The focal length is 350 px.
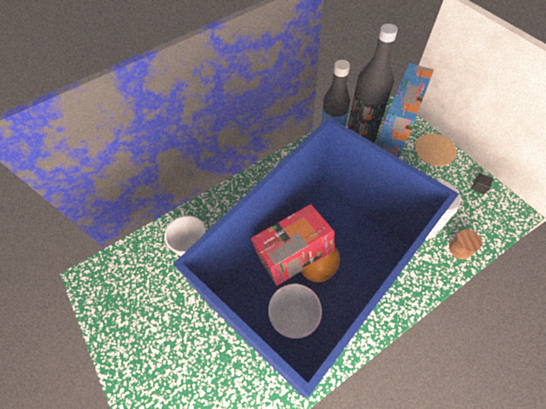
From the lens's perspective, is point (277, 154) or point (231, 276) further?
point (277, 154)

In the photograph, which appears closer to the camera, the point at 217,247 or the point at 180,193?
the point at 217,247

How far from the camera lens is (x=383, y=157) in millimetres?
604

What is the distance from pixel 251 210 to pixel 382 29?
411 mm

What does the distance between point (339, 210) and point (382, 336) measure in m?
0.28

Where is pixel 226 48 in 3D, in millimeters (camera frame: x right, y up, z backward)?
(-128, 432, -959)

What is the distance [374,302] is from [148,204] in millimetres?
982

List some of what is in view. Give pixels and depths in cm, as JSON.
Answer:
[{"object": "bottle", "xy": [337, 95], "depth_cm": 74.5}, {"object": "box", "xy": [294, 244], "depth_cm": 59.3}, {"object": "coaster", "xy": [435, 149], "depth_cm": 86.6}]

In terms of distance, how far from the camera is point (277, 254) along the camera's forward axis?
586 mm

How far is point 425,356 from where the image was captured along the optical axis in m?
1.45

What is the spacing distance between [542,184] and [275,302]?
757 mm

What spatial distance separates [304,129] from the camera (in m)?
1.49

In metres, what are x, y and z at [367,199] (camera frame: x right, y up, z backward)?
(0.198, 0.010, -0.732)

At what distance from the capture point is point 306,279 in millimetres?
718

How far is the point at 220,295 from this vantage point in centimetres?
71.0

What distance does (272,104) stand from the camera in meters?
1.24

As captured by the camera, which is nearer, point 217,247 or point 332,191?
point 217,247

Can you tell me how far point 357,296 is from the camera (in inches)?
27.43
